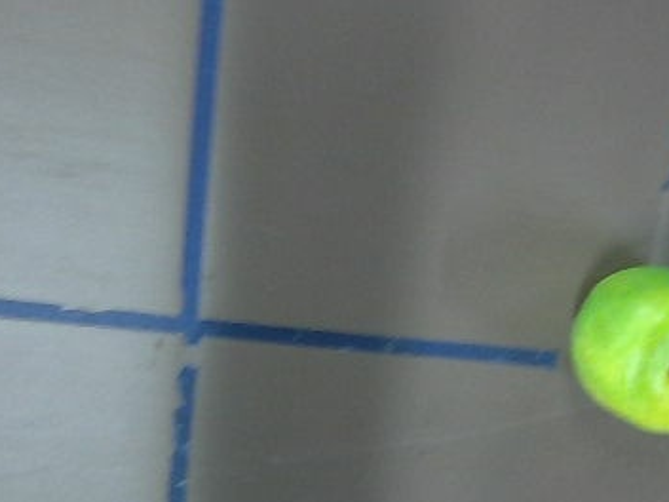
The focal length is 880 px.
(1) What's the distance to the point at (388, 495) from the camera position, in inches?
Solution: approx. 21.9 in
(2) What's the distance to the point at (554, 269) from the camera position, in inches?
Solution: approx. 20.3 in
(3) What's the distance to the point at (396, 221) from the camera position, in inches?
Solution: approx. 20.0 in
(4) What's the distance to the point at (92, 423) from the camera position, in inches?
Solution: approx. 21.0 in
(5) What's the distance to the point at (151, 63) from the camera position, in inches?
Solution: approx. 19.0 in
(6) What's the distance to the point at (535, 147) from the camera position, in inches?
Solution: approx. 19.5 in
